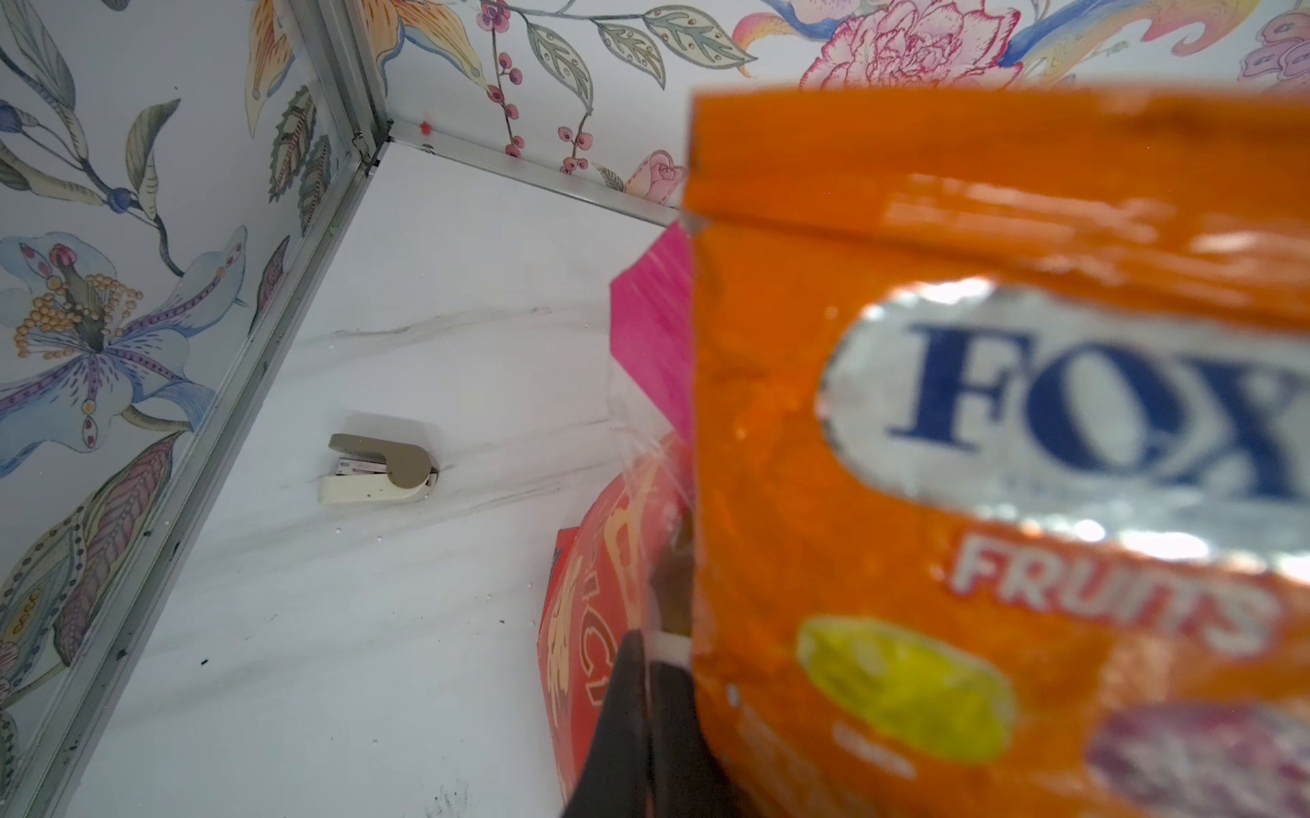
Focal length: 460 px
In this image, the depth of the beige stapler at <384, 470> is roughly 0.29 m.
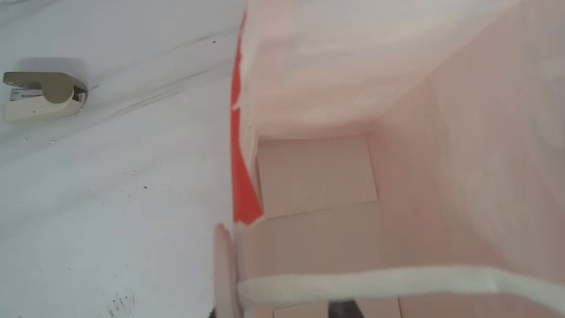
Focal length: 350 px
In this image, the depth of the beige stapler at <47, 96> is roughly 0.31 m.
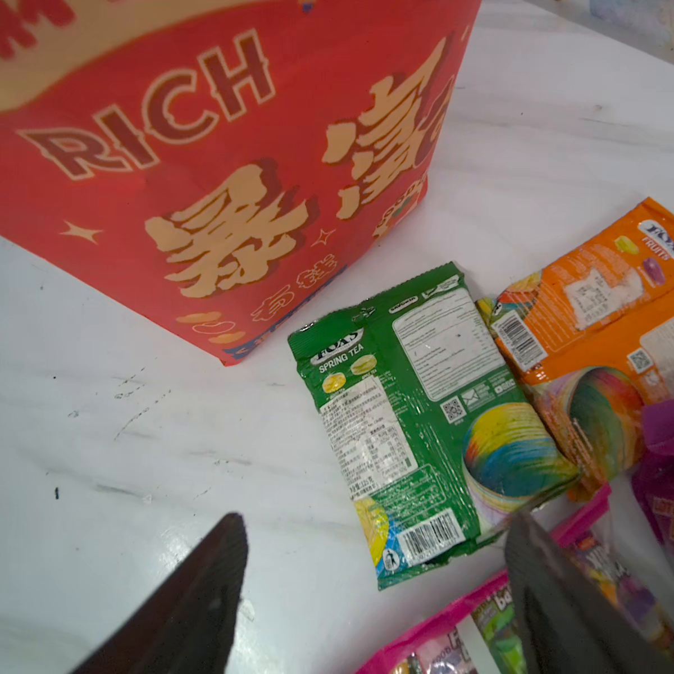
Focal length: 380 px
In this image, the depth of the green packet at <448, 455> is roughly 0.22 m.
